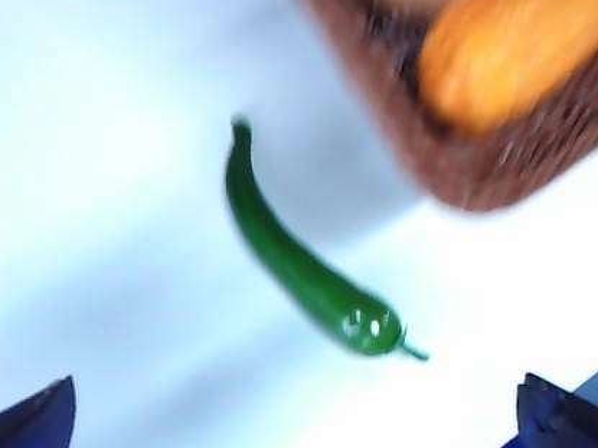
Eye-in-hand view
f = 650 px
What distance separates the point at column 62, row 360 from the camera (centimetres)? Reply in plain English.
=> In this image, the depth of the point at column 62, row 360 is roughly 33.9 cm.
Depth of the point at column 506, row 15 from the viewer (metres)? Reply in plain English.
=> From where the picture was taken, the point at column 506, row 15 is about 0.272 m away.
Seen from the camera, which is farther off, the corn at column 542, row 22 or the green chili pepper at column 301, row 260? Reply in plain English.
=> Of the corn at column 542, row 22 and the green chili pepper at column 301, row 260, the one sitting further away is the green chili pepper.
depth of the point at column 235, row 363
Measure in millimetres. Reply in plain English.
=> From the viewpoint of this photo, the point at column 235, row 363 is 346 mm away.
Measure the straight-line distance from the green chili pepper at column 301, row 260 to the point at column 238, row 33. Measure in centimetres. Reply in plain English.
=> A straight line from the green chili pepper at column 301, row 260 to the point at column 238, row 33 would be 16.1 cm long.
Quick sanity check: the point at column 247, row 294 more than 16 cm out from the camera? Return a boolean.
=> true
